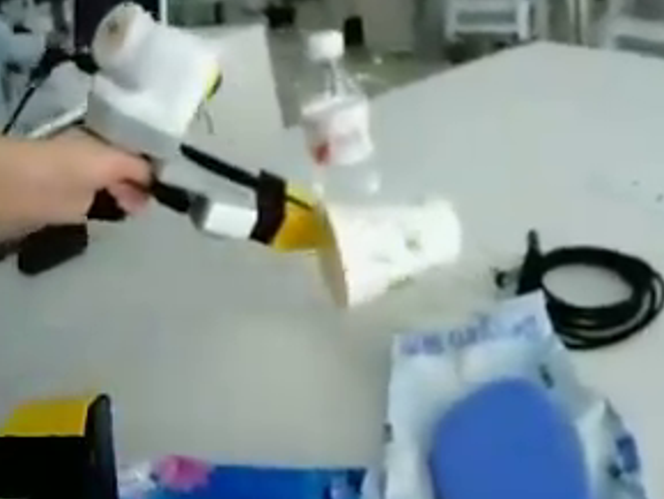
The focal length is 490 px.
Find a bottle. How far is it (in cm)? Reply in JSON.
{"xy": [332, 106], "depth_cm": 41.1}
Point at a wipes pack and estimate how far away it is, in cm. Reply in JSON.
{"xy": [515, 497], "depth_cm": 19.2}
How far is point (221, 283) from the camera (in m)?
0.39
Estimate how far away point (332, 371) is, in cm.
29.7
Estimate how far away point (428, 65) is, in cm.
380.1
